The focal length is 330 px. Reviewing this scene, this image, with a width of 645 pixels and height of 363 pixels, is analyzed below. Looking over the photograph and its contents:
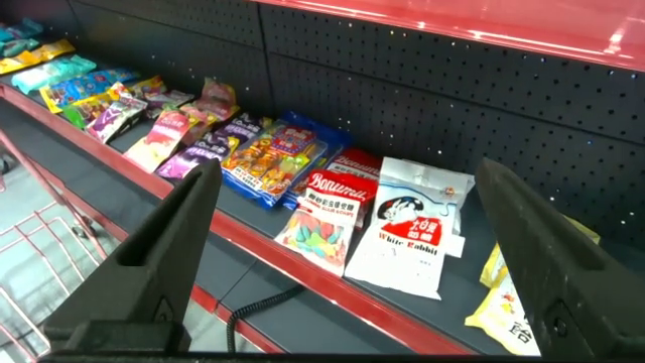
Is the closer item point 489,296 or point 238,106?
point 489,296

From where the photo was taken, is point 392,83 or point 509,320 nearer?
point 509,320

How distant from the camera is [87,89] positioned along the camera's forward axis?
0.911 meters

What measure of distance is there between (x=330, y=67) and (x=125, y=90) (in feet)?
2.033

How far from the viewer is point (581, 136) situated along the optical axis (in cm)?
48.4

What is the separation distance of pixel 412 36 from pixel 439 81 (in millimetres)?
84

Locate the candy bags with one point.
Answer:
(293, 151)

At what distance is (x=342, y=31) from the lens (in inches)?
22.81

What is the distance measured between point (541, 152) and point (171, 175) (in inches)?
26.19

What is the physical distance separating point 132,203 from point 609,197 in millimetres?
1312

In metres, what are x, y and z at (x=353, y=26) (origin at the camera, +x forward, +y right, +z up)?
(0.561, 0.051, 0.265)

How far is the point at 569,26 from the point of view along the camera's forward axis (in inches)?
6.46

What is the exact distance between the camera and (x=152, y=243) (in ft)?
0.289

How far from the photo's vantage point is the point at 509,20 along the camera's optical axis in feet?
0.577

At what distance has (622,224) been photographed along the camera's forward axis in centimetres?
52.4

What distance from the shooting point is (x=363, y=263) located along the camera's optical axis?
0.502m

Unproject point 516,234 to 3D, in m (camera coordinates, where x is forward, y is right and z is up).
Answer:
(0.099, 0.058, -0.015)
